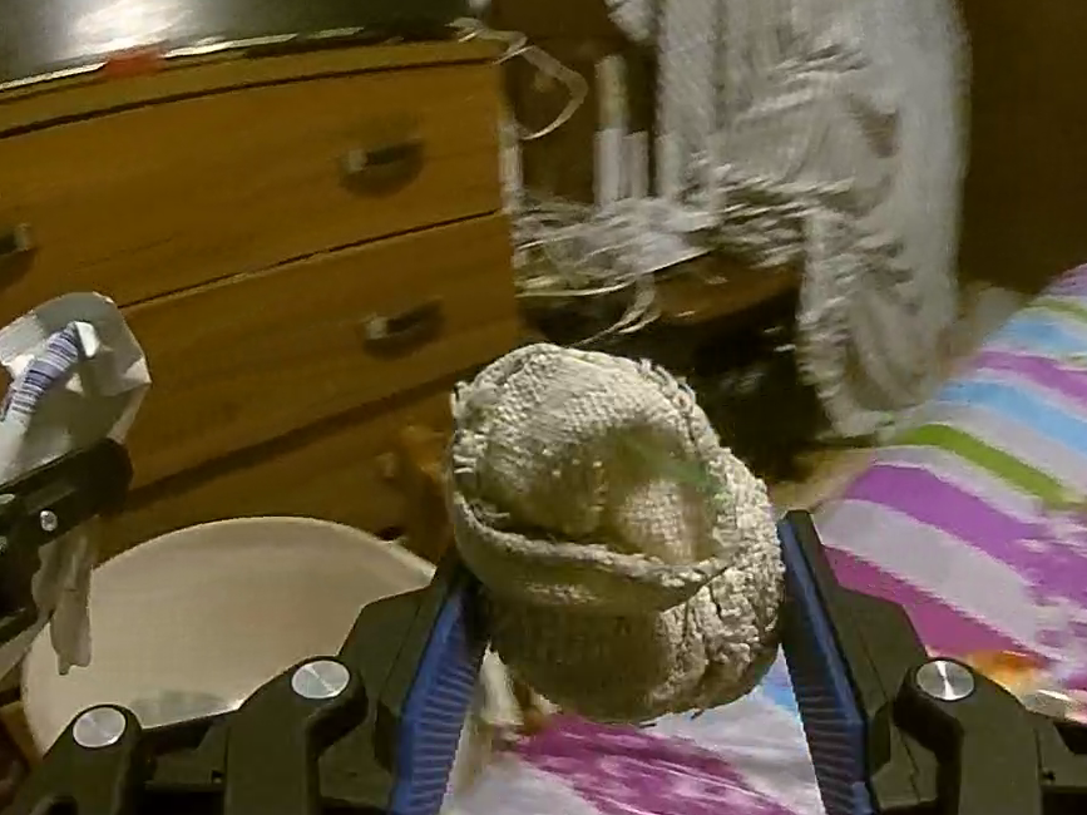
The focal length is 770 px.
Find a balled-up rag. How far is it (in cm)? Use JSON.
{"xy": [617, 558], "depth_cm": 9.8}
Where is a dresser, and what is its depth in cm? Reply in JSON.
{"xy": [172, 260], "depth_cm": 64.7}
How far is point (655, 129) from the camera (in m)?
1.47
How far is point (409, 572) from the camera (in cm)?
41.9
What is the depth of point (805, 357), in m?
1.27
